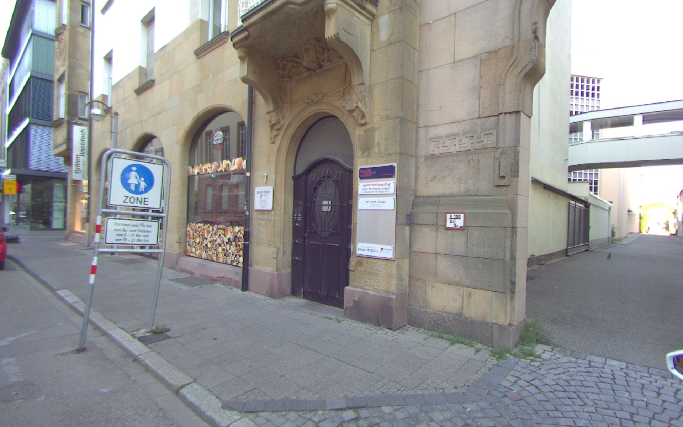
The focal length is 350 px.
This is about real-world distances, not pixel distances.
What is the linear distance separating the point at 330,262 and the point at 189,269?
4.43 meters

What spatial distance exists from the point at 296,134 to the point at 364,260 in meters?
2.62

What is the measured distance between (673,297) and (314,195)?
6.35 metres

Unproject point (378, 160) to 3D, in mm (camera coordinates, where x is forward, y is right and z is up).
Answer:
(4691, 459, 714)

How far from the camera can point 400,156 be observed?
15.0 feet

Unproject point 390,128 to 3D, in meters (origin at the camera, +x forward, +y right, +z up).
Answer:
(4.59, 0.61, 1.10)

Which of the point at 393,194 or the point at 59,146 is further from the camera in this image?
the point at 59,146

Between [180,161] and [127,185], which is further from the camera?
[180,161]

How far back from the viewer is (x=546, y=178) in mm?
11210

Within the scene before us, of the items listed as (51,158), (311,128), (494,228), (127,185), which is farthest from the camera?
(51,158)

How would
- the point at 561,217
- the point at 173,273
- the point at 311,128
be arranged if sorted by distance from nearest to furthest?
the point at 311,128
the point at 173,273
the point at 561,217

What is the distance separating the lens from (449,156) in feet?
14.6

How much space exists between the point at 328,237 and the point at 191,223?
15.4 ft

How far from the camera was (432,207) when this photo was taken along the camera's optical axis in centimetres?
448

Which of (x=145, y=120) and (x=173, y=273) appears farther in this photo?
(x=145, y=120)

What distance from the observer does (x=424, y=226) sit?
457 centimetres

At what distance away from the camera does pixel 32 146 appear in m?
25.3

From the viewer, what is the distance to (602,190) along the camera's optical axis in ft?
107

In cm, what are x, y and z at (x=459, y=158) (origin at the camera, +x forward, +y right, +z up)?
(431, 142, 68)

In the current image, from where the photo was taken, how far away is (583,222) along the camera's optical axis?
17160mm

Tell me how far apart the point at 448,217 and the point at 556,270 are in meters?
5.62

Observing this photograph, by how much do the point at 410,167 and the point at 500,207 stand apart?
1309mm

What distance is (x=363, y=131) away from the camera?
4860 millimetres
